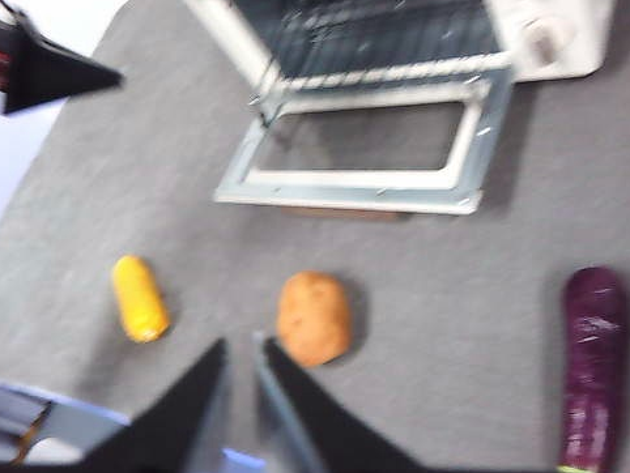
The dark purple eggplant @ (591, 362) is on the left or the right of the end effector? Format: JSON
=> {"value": "right"}
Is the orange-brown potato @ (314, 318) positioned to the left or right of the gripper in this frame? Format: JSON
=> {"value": "right"}
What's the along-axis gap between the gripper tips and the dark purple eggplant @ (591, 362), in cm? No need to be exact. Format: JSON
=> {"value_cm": 21}
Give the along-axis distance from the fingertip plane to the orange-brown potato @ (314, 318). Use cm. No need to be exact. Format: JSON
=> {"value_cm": 33}
